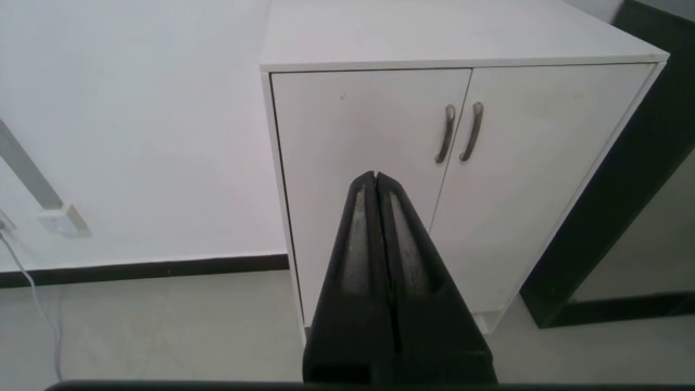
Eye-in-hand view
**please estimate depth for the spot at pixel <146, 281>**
approx. 119.2 centimetres

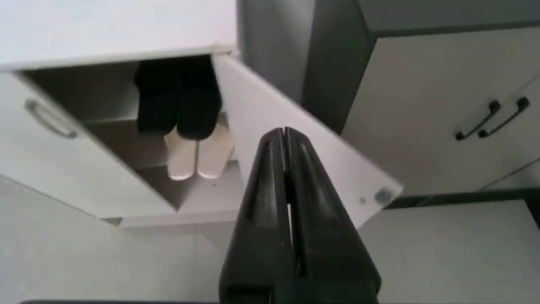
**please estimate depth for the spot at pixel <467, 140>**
approx. 65.6 centimetres

